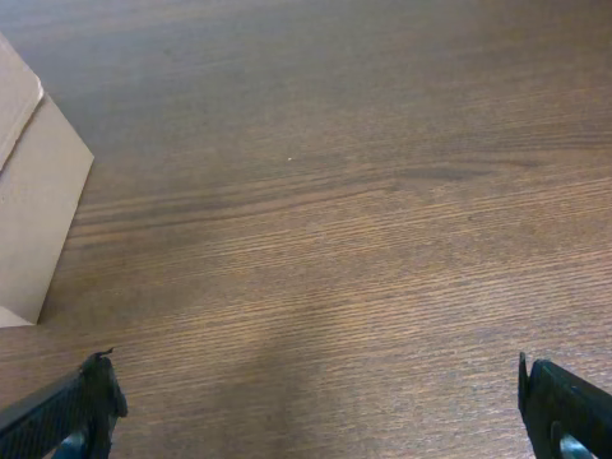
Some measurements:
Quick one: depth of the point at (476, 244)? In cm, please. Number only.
23.7
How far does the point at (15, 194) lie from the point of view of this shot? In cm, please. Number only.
23.3
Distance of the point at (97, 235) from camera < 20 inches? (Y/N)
Y.
